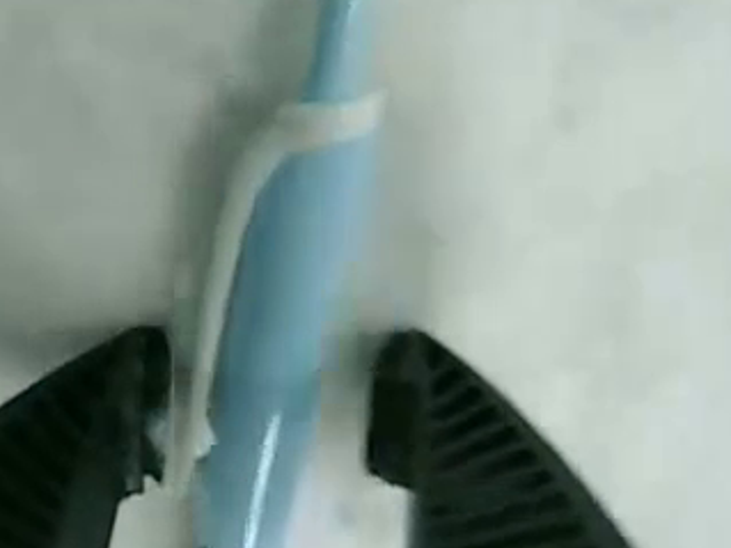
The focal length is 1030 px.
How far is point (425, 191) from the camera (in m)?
0.140
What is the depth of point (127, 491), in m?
0.123
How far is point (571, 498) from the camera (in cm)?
10.0
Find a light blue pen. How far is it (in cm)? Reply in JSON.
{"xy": [289, 230], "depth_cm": 13.4}
